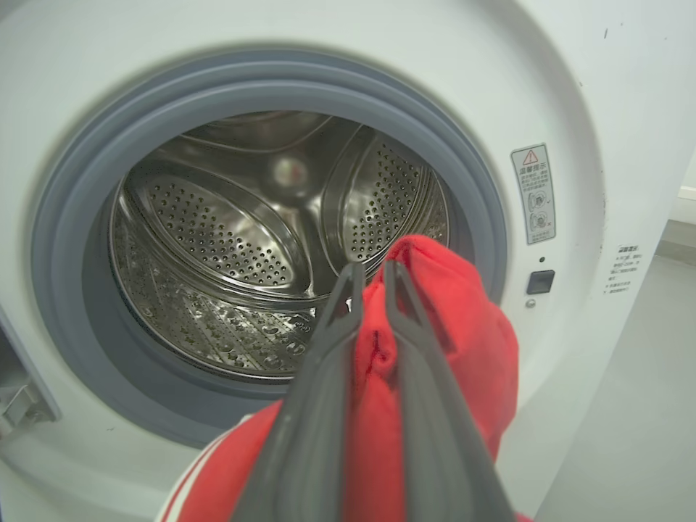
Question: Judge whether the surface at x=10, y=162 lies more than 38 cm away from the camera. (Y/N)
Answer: N

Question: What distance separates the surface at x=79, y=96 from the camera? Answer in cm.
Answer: 19 cm or so.

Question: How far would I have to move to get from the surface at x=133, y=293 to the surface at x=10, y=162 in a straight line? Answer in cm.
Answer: Looks like 18 cm.

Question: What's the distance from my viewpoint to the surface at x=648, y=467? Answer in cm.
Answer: The depth is 60 cm.

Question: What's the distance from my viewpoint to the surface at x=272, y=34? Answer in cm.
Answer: Estimated at 19 cm.

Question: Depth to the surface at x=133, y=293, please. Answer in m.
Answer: The depth is 0.36 m.

